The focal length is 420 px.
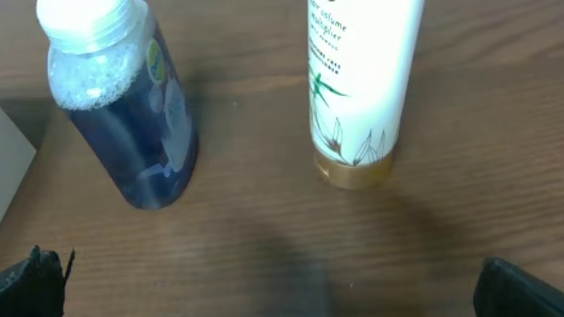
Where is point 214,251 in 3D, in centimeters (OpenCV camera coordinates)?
(-3.8, 5.2, 23.6)

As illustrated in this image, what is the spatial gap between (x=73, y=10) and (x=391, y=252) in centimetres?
19.2

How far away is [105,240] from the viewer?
0.810 feet

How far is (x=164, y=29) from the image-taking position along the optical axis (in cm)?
37.0

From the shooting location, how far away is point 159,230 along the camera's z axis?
247 mm

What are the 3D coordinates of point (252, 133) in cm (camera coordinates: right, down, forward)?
(-2.0, -1.7, 28.6)

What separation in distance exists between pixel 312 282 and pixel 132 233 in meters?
0.109

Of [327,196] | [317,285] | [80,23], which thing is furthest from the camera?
[327,196]

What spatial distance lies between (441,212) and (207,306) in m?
0.137

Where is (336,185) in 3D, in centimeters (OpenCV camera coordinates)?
(3.3, 1.6, 25.6)

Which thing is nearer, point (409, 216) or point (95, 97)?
point (95, 97)

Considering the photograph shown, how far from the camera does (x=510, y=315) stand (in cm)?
8.6

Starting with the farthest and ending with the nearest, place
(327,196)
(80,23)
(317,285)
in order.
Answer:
(327,196) > (317,285) > (80,23)

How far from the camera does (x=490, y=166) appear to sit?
254mm

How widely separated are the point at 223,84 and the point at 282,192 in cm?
10.9

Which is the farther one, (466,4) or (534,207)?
(466,4)

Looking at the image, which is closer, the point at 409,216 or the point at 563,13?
the point at 409,216

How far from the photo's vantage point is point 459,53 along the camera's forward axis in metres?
0.316

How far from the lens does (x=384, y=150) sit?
0.752ft

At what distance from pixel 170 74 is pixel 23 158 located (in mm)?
135

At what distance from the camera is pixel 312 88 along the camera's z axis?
20.8 centimetres

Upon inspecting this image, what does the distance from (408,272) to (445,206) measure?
0.153 ft

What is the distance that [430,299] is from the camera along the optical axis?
0.695ft
